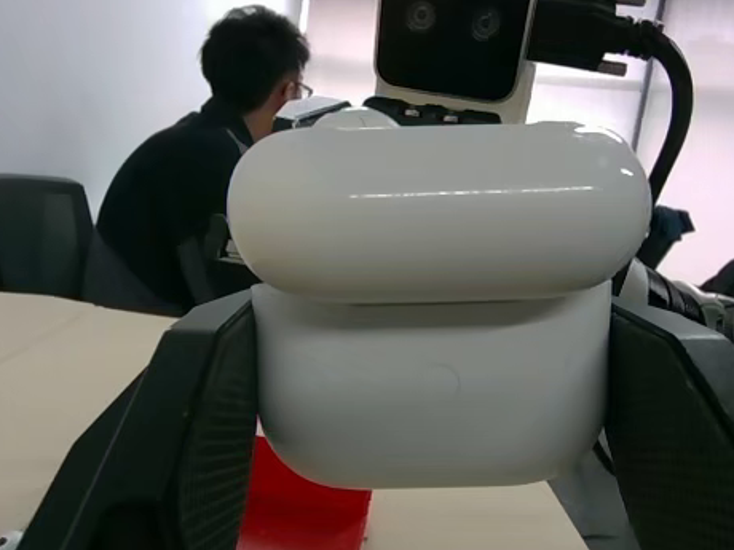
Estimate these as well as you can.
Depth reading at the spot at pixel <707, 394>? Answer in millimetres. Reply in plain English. The camera is 66 mm from the spot at pixel <707, 394>.
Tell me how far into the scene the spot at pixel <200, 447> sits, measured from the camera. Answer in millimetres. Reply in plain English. It's about 66 mm away.
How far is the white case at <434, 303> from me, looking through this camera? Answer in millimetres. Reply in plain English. Close to 86 mm.
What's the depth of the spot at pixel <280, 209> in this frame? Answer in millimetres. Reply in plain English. About 77 mm.
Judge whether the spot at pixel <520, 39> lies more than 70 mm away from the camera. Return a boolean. True
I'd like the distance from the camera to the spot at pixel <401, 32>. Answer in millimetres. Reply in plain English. About 182 mm from the camera.
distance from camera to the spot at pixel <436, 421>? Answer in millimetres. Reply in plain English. I'd estimate 85 mm.
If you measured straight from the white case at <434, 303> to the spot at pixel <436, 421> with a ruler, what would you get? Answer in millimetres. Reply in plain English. Somewhere around 16 mm.
